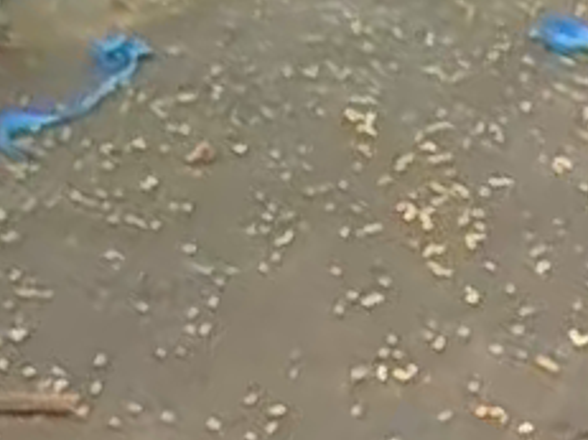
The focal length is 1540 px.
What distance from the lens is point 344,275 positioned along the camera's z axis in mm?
1616

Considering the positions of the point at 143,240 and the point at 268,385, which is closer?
the point at 268,385

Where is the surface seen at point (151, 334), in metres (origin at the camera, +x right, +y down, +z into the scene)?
(-0.141, 0.114, 1.563)

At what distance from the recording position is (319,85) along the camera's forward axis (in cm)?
211.9

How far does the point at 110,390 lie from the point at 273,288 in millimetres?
222

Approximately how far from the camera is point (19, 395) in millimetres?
1512

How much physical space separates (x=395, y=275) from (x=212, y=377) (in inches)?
9.50

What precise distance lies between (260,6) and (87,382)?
1.128m

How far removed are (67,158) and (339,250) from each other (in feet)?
1.549

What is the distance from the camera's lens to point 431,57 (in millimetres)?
2159

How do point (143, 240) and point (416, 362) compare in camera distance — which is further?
point (143, 240)

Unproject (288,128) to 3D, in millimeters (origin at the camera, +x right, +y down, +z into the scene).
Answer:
(-6, -119, 2011)

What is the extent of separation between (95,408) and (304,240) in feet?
1.156

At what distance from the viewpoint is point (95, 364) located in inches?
59.97

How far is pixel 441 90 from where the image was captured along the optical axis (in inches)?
80.18

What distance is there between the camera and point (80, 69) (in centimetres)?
228.7

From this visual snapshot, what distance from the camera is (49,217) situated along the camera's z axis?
72.10 inches

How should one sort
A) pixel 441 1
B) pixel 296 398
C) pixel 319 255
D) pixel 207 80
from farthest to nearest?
pixel 441 1, pixel 207 80, pixel 319 255, pixel 296 398

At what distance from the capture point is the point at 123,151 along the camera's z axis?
1996 mm

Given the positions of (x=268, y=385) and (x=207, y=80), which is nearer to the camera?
(x=268, y=385)

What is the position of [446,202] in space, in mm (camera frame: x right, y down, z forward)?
(173, -20, 1747)

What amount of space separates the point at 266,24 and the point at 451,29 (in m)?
0.317

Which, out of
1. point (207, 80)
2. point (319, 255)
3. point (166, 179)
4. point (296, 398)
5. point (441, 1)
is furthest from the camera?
point (441, 1)
